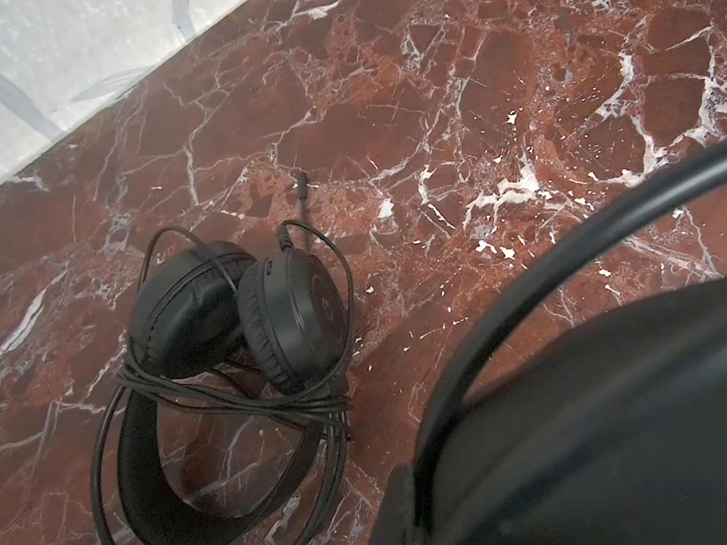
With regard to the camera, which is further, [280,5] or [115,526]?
[280,5]

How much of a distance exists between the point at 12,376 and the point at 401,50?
0.493 m

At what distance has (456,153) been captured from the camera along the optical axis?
40.5 cm

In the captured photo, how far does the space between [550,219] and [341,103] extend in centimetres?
26.1

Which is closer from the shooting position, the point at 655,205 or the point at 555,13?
the point at 655,205

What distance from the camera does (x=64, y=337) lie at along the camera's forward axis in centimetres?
44.9

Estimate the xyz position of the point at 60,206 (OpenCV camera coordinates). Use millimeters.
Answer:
(-327, -70, 517)

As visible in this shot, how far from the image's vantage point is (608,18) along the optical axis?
41.6 cm

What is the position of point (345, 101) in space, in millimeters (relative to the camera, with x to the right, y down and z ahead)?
(-17, -181, 469)

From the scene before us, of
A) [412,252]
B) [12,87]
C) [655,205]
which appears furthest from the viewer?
[12,87]

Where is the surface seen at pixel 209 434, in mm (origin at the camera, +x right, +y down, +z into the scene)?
(-121, 123, 372)

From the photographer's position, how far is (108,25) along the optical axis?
1.804ft

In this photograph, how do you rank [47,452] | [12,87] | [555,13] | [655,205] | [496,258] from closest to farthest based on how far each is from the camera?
1. [655,205]
2. [496,258]
3. [47,452]
4. [555,13]
5. [12,87]

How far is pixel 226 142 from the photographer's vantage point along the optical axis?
0.490 meters

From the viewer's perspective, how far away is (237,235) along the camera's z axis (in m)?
0.440

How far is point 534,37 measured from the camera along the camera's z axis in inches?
17.03

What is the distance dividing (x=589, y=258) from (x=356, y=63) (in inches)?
18.99

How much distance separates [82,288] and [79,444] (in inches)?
5.63

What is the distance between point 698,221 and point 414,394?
0.281 metres

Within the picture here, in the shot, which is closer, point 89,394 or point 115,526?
point 115,526

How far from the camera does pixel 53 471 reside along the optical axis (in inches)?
15.71

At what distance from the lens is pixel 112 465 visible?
0.387m

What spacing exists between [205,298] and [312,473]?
0.487 feet
